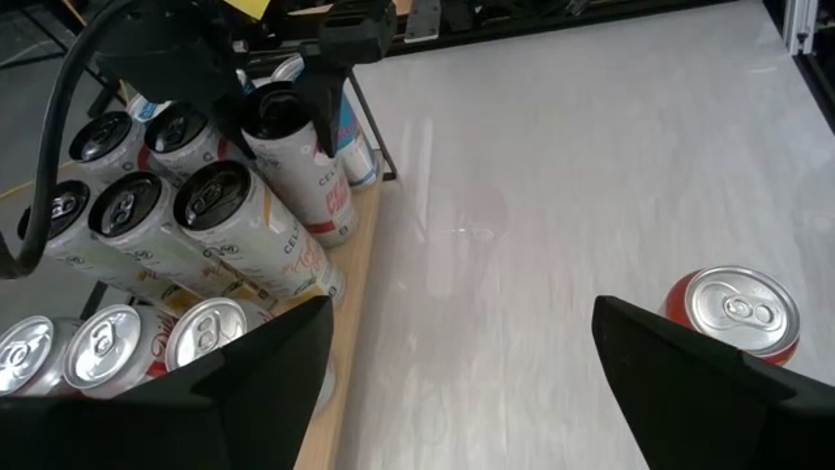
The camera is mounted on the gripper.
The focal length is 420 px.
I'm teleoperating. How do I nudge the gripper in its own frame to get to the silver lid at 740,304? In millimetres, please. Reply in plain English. Measured from the fingertips in the gripper frame, the silver lid at 740,304 lies 167 millimetres to the right, 58 millimetres down and 110 millimetres forward.
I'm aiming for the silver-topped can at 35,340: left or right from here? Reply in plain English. Measured against the claw, the silver-topped can at 35,340 lies left.
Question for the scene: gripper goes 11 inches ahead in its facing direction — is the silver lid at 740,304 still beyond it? No
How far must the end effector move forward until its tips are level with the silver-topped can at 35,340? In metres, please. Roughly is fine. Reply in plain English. Depth-wise, along the approach, the silver-topped can at 35,340 lies in front of the fingers by 0.15 metres.
